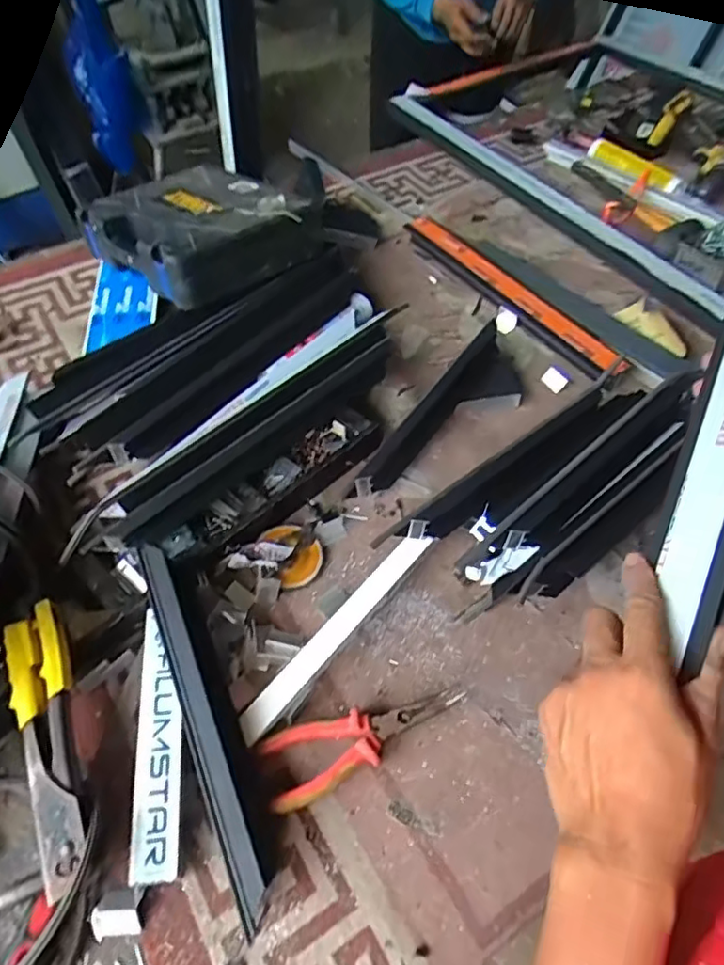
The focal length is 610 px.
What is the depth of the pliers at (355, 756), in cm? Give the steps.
Edge pixels: (271, 801), (465, 693)
Real size across the view ≈ 21.4 cm
Size in the image = sqrt((465 - 271)^2 + (801 - 693)^2) = 222 px
Distance = focal length * real size / size in the image = 610 * 21.4 / 222 = 58.8 cm
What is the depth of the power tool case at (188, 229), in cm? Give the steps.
Edge pixels: (90, 246), (316, 172)
Real size across the view ≈ 36.9 cm
Size in the image = sqrt((316 - 90)^2 + (246 - 172)^2) = 238 px
Distance = focal length * real size / size in the image = 610 * 36.9 / 238 = 94.6 cm
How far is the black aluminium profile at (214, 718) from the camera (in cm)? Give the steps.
Edge pixels: (151, 544), (261, 916)
Real size across the view ≈ 36.3 cm
Size in the image = sqrt((261 - 151)^2 + (916 - 544)^2) = 388 px
Distance = focal length * real size / size in the image = 610 * 36.3 / 388 = 57.1 cm
